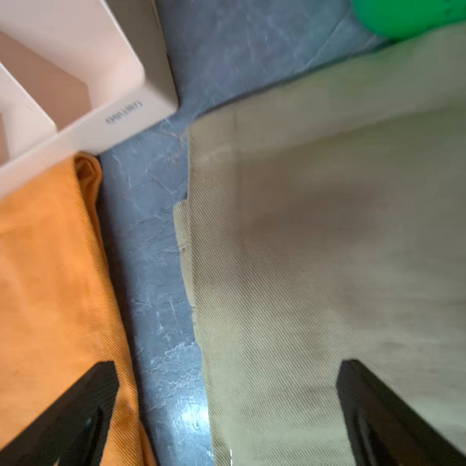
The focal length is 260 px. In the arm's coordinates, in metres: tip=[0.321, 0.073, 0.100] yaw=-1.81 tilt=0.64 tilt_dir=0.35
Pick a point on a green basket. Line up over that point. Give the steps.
Green basket: at (394, 18)
Where the gripper would land: (263, 332)
Error right in the image ≈ 0.070 m
Error up in the image ≈ 0.162 m
Image right, in the arm's axes = (cos(yaw), sin(yaw)) = (cos(-1.81), sin(-1.81)) = (-0.237, -0.972)
Image up, in the arm's axes = (-sin(yaw), cos(yaw)) = (0.972, -0.237)
Move = error right * image right + error up * image up = 0.070 * (-0.237, -0.972) + 0.162 * (0.972, -0.237) = (0.141, -0.106) m
Goal = tip + move = (0.321, 0.073) + (0.141, -0.106) = (0.462, -0.033) m
Length of the move = sqrt(0.141^2 + (-0.106)^2) = 0.176 m
Lined up to begin with (within 0.02 m)? 0.176 >= 0.02, so no
